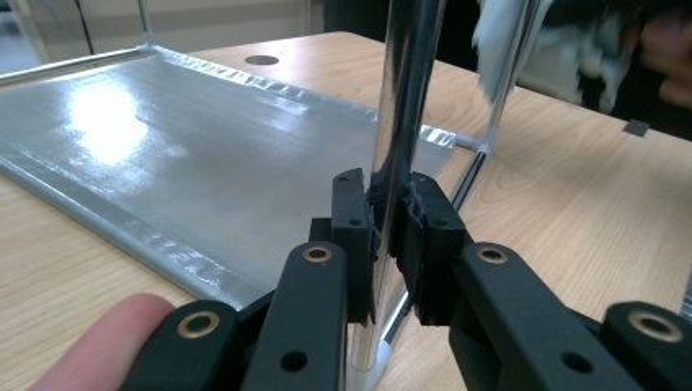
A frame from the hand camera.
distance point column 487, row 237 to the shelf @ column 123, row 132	31.7cm
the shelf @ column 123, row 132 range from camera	31.6cm
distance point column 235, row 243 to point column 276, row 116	18.5cm
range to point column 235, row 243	21.8cm
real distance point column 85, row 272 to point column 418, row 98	20.4cm
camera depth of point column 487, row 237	24.0cm
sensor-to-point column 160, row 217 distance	23.1cm
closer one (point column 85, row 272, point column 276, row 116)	Point column 85, row 272
